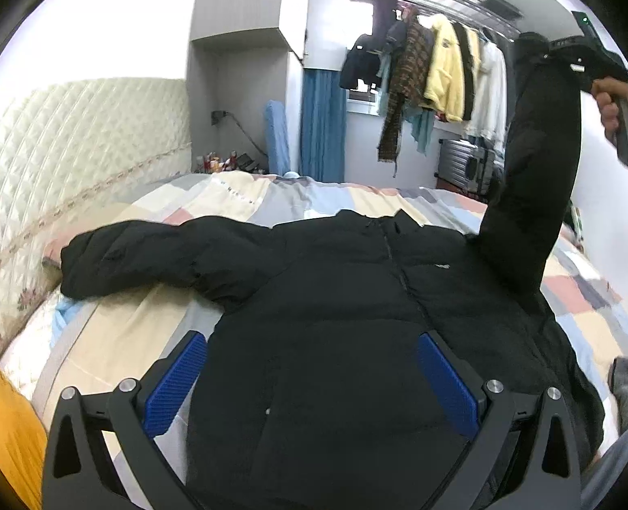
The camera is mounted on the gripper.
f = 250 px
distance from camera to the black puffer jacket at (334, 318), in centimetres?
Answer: Depth: 31.5 centimetres.
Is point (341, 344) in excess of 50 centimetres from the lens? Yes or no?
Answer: no
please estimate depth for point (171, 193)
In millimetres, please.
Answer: 600 millimetres from the camera.
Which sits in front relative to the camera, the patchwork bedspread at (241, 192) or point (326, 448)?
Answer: Point (326, 448), by the look of it.
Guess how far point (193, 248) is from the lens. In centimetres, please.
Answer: I'd say 34.8 centimetres.
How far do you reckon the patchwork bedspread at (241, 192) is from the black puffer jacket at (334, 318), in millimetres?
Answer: About 588 millimetres, straight-line.
